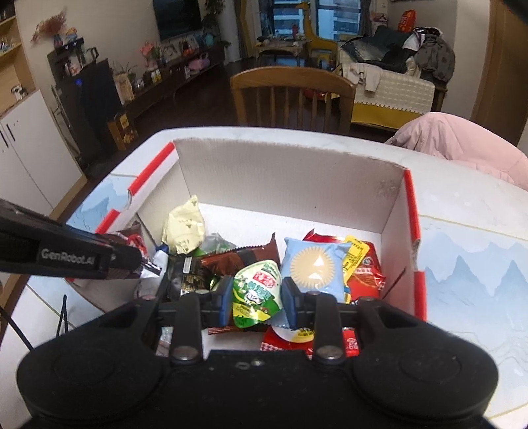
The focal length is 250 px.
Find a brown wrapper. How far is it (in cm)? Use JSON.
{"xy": [230, 262], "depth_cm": 23.3}
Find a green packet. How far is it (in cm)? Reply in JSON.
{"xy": [257, 283], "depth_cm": 14.1}
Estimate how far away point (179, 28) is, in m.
2.639
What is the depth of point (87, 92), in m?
1.485
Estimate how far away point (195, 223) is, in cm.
28.2
